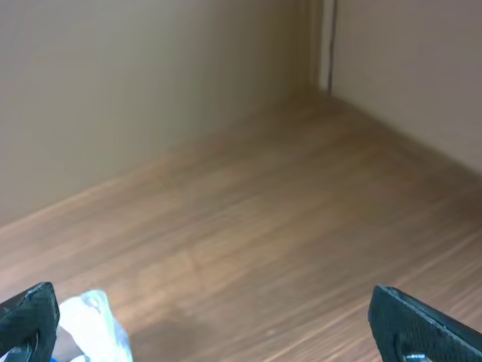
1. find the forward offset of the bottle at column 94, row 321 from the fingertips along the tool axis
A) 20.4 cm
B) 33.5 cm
A
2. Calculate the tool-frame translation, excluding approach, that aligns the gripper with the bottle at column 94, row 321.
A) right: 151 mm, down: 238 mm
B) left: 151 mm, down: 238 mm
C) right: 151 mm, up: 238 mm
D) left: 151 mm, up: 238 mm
B
